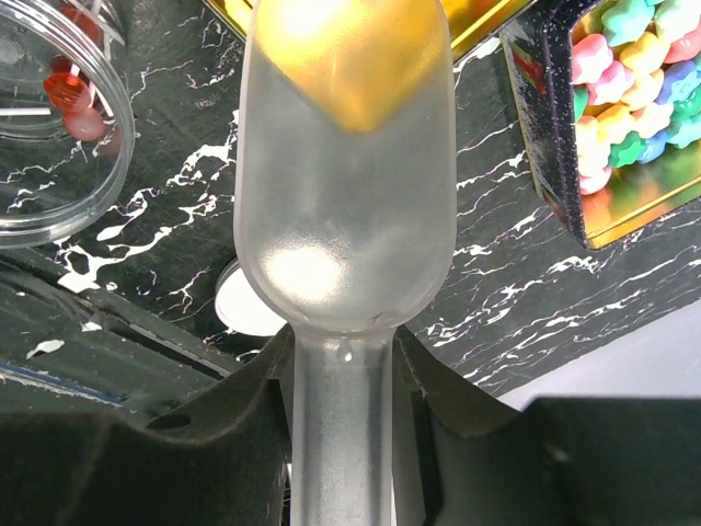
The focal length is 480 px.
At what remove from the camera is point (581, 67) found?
0.752 ft

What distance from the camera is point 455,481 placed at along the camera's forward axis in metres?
0.051

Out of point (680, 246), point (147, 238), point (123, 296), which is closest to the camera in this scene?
point (147, 238)

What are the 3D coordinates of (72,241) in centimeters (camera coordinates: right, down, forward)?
(-14.2, -1.1, 24.2)

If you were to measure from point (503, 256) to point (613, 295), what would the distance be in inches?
7.71

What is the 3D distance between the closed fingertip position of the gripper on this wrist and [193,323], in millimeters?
202

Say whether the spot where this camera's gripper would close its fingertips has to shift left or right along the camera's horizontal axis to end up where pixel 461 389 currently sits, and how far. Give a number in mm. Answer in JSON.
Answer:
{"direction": "right", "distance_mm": 22}

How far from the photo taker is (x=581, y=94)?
0.247 meters

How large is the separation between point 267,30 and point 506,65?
6.50 inches

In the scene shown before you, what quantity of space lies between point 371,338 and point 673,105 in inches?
10.17

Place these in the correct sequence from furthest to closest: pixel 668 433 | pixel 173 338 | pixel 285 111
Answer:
pixel 173 338
pixel 285 111
pixel 668 433

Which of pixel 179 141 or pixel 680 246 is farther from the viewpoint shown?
pixel 680 246

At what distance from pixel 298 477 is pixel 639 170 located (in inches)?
11.86

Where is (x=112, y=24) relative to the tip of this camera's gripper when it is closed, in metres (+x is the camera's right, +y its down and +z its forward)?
(-0.087, -0.109, 0.026)

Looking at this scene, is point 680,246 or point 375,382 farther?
point 680,246

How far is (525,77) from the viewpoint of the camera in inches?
8.76

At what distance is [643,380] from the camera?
1.904ft

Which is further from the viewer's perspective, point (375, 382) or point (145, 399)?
point (145, 399)

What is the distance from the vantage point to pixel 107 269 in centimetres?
26.2

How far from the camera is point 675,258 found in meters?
0.465

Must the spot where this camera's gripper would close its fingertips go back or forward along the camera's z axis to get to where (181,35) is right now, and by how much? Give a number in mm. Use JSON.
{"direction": "forward", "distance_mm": 36}

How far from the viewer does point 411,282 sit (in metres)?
0.119

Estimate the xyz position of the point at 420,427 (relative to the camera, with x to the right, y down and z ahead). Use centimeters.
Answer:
(1.0, 2.5, 7.1)

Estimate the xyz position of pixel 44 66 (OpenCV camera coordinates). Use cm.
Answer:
(-11.6, -7.4, 17.8)

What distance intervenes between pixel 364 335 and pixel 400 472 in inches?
1.39

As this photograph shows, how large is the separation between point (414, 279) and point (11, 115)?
17.8 cm

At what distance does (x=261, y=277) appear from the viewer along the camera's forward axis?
4.64 inches
